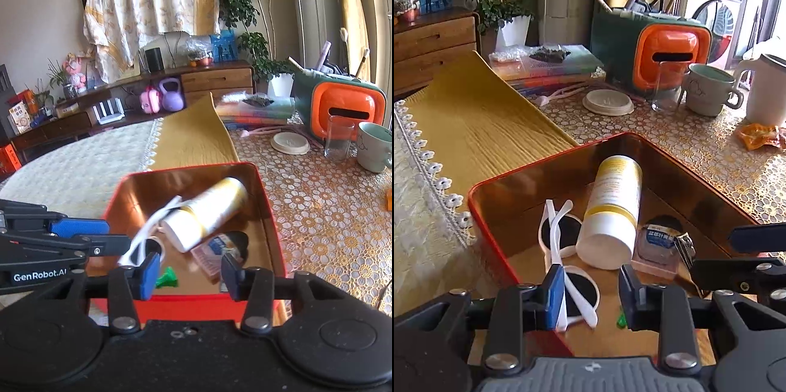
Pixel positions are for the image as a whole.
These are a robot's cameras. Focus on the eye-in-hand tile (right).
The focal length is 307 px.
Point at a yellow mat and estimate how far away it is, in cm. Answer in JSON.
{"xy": [476, 122], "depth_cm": 42.6}
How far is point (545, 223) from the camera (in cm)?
26.6
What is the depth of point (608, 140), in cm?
29.8
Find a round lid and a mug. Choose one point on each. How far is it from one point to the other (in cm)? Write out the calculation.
Round lid: pixel (606, 101), depth ≈ 48.8 cm
Mug: pixel (709, 89), depth ≈ 46.0 cm
Difference in the image plane ≈ 17.3 cm
Depth difference = 48.8 - 46.0 = 2.8 cm
Straight-line distance = √(difference in the image plane² + depth difference²) = √(17.3² + 2.8²) = 17.5 cm
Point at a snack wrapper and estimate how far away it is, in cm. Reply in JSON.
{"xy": [762, 134], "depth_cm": 43.8}
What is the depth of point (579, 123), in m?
0.446
